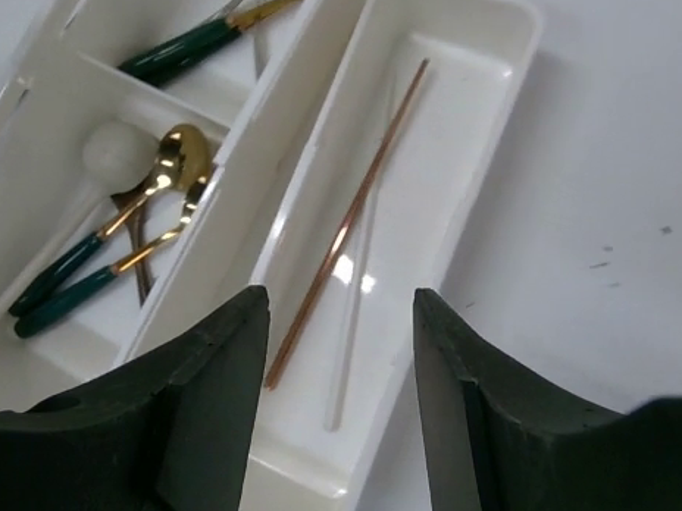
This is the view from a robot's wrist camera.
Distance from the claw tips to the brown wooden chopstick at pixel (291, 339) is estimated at 22.0 centimeters.
